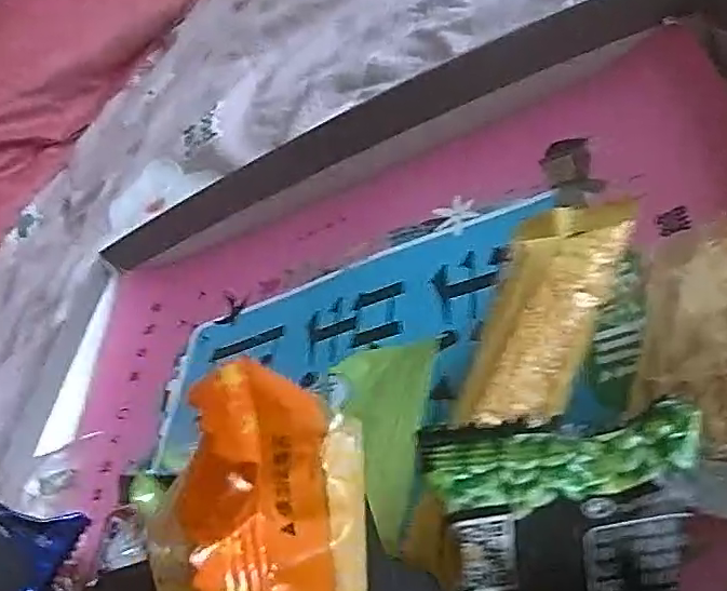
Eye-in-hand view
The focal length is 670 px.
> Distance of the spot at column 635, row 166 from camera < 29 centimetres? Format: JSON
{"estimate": true}
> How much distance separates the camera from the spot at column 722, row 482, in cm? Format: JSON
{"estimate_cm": 9.0}
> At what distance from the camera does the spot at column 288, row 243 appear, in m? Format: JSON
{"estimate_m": 0.276}
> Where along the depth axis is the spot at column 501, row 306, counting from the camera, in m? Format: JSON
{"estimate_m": 0.146}
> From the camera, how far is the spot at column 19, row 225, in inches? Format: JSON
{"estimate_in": 24.0}
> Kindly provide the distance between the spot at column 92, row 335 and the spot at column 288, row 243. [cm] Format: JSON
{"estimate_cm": 11.0}
